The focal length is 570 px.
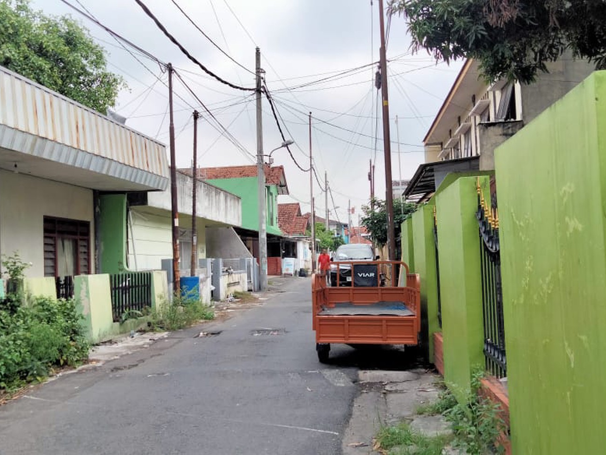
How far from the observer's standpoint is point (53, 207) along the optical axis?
12983mm

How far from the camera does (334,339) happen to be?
890cm

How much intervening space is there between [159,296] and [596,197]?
13.3 metres

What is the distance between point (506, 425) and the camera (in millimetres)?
4186

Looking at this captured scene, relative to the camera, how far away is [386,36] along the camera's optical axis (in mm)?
17726

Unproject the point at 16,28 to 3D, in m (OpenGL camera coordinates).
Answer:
(-9.43, 6.55, -18.59)

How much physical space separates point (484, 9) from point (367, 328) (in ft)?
15.7

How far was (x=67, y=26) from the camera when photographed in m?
19.9

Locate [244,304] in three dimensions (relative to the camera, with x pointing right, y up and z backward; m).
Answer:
(-2.14, -2.78, -20.71)

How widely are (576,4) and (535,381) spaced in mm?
5773

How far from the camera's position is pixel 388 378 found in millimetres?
8180

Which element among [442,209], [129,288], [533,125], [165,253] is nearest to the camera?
[533,125]

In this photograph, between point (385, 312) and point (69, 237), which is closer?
point (385, 312)

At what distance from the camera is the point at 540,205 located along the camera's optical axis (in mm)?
3159

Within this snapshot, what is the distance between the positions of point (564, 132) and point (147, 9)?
8.16 metres

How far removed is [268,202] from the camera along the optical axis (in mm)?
38916

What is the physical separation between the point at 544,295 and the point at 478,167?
37.9 feet

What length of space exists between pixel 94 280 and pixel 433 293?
6703 mm

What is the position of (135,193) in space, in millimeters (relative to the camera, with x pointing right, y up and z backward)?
(-4638, 936, -15697)

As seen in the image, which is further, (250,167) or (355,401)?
(250,167)

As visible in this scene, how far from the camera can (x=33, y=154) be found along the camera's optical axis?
30.4ft

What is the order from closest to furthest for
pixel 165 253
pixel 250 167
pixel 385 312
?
pixel 385 312 < pixel 165 253 < pixel 250 167

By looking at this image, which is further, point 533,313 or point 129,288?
point 129,288
